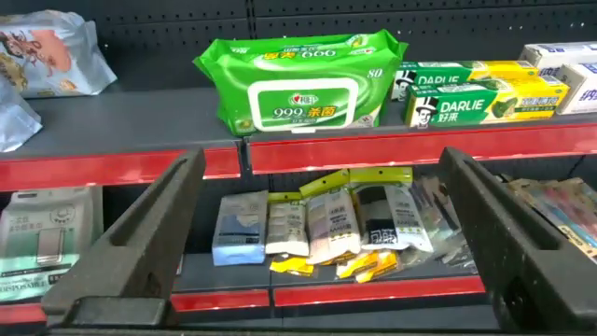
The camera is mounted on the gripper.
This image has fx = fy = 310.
How far does the green pack near 301,84 lie from the point of view of this shot? No need to be exact. The depth is 12 inches.
real length of the green pack near 301,84? No need to be exact. Looks like 7 inches.
Distance, the green pack near 301,84 to the pale blue packet near 239,234? No need to be exact. Just about 19 inches.
The pale blue packet near 239,234: how wide? No need to be exact. roughly 5 inches
What does the green pack near 301,84 measure across? No need to be exact. Around 4 inches across.
Give me the range from the camera to the pale blue packet near 239,234. No need to be exact. Estimated at 28 inches.
